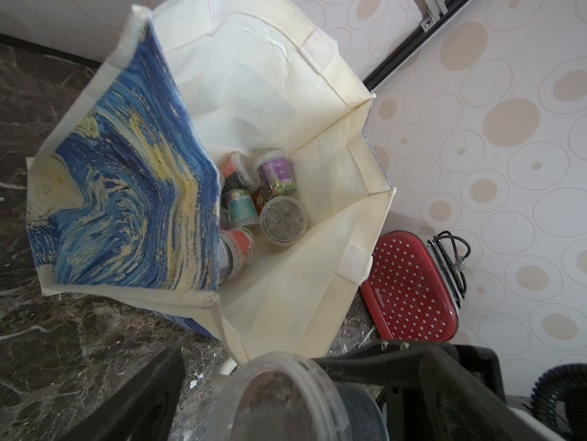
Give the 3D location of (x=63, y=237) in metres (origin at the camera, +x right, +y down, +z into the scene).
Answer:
(-0.234, 0.016, 0.259)

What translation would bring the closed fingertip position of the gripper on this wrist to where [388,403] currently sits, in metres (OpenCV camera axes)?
(0.062, 0.067, 0.071)

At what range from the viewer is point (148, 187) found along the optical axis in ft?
0.648

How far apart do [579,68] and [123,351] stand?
935 mm

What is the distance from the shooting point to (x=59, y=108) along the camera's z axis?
14.17 inches

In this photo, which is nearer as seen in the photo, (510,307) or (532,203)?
(532,203)

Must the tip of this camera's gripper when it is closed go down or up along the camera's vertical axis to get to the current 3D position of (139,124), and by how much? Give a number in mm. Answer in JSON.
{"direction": "up", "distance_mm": 113}

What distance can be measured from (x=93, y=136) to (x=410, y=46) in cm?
79.9

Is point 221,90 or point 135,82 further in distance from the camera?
point 221,90

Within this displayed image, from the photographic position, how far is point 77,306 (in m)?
0.290

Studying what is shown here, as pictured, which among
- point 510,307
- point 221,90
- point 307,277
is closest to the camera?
point 307,277

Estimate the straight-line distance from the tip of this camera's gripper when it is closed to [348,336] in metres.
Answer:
0.507

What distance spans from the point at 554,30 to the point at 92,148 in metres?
0.861

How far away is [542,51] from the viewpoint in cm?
52.8

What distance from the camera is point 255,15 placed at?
25.8 centimetres

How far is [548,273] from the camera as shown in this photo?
0.556 m

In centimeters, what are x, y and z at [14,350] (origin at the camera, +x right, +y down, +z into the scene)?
(-27.1, 11.8, 24.9)

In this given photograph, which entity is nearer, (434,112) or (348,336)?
(348,336)

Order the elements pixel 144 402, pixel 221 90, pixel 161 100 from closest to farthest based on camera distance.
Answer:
1. pixel 144 402
2. pixel 161 100
3. pixel 221 90

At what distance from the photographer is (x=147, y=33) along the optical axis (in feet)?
0.416

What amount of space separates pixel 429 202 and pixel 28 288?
82.6 centimetres

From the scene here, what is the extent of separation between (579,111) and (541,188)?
15.9cm

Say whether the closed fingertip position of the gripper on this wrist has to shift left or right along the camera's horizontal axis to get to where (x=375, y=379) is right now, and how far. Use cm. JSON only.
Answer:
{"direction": "right", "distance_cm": 3.9}

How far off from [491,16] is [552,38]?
0.142 m

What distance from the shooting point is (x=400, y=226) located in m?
0.781

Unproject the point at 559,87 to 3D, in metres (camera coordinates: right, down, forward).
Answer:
(0.582, -0.272, 0.515)

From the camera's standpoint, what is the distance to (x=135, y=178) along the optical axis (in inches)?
7.97
